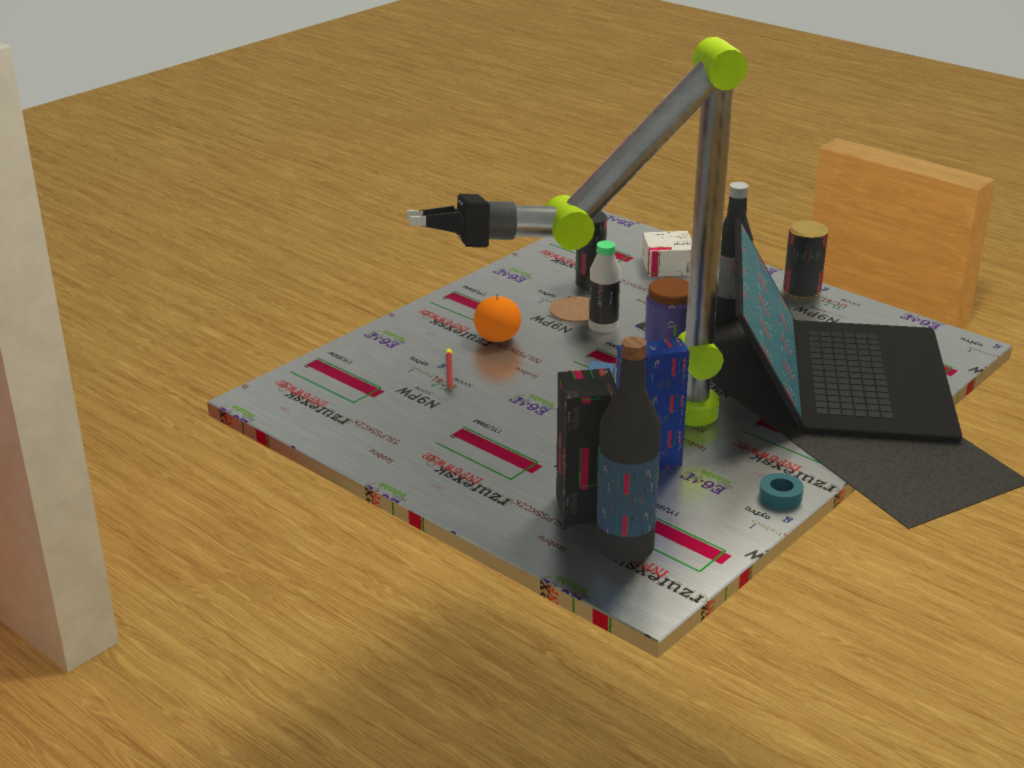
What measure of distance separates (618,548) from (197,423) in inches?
91.19

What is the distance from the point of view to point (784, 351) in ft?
7.189

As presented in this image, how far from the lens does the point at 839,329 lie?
2358 millimetres

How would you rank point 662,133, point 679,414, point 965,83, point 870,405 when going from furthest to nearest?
point 965,83 → point 870,405 → point 679,414 → point 662,133

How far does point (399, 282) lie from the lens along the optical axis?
15.323 feet

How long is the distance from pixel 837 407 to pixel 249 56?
5.180m

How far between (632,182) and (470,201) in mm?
3673

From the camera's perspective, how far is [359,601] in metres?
3.254

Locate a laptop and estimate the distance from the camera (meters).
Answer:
[844,365], 2.252 meters

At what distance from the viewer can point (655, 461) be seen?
178.2 centimetres

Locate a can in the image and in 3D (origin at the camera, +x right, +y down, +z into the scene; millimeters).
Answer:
(805, 259), at (500, -212, 2444)

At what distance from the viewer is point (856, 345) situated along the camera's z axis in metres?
2.310

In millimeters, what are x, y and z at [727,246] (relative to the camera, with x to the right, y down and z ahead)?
(353, -225, 2349)

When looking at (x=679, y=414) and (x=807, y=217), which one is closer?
(x=679, y=414)

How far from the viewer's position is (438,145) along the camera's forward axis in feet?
18.844

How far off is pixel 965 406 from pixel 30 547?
2.495 metres

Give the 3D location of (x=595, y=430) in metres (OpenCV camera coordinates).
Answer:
(0.107, 0.060, 1.841)

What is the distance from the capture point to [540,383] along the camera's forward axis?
7.337ft

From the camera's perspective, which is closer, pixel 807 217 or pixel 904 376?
pixel 904 376
